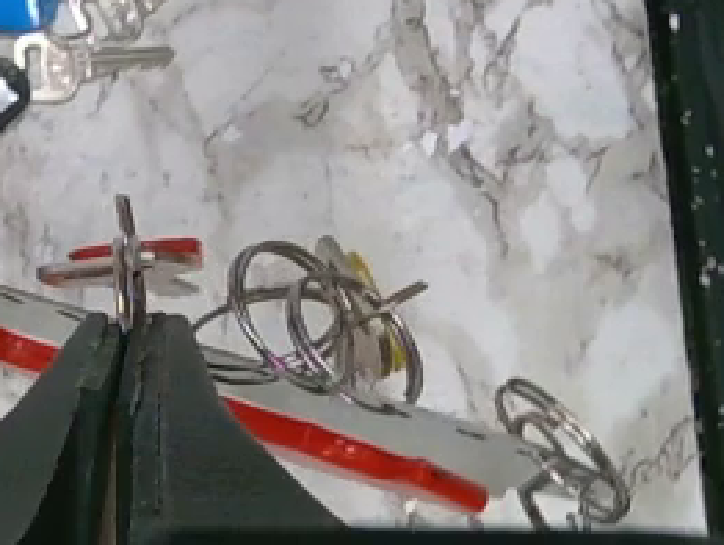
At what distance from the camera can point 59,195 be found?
0.345 metres

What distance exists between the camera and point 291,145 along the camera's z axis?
365 millimetres

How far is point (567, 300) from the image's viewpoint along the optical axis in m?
0.382

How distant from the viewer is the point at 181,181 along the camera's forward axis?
0.355 meters

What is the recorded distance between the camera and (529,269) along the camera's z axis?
0.380 meters

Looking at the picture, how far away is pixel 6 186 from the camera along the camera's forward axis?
341 millimetres

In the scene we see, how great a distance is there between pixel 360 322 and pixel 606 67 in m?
0.129

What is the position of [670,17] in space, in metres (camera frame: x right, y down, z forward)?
(0.109, -0.092, 0.406)

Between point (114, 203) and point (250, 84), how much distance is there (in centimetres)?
6.2

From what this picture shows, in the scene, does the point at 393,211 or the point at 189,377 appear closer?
the point at 189,377

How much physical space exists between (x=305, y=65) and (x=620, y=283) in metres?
0.130

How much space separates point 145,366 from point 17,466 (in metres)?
0.032

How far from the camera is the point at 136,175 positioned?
1.153ft

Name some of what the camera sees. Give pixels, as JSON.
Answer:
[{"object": "keyring", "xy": [330, 325]}]

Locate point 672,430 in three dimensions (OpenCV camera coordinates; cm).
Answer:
(10.1, 5.2, 38.5)

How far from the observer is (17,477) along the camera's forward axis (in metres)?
0.086

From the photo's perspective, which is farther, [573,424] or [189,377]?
[573,424]

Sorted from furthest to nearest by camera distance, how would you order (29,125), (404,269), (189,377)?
1. (404,269)
2. (29,125)
3. (189,377)
